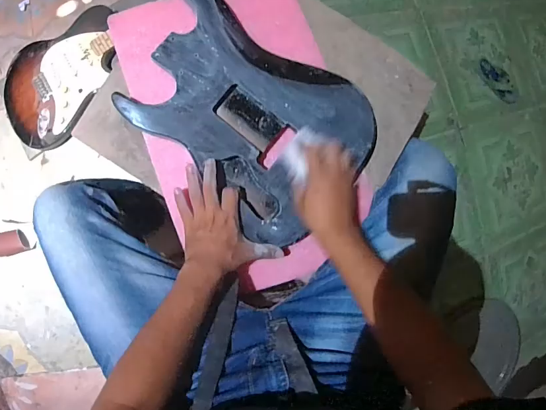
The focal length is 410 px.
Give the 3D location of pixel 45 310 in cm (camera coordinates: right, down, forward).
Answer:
(-63.1, 31.1, 99.1)

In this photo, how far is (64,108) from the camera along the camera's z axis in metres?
0.935

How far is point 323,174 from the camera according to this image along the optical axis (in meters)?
0.550

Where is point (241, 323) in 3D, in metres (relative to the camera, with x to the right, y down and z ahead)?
(-0.041, 0.164, 0.543)

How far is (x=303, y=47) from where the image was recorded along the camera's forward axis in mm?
660

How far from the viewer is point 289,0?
26.07 inches

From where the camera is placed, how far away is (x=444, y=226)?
60.2 cm

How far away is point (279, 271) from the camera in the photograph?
70.9cm

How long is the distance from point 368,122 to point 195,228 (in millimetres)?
321

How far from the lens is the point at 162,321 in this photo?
456mm

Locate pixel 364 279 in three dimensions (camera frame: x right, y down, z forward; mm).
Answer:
(114, 93, 489)

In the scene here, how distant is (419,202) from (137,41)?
1.734ft

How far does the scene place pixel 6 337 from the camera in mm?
961

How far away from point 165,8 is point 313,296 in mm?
533

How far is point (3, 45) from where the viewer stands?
954 millimetres

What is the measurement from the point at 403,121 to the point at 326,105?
0.166 m

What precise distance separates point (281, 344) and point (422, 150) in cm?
39.5

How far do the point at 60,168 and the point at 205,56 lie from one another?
648mm
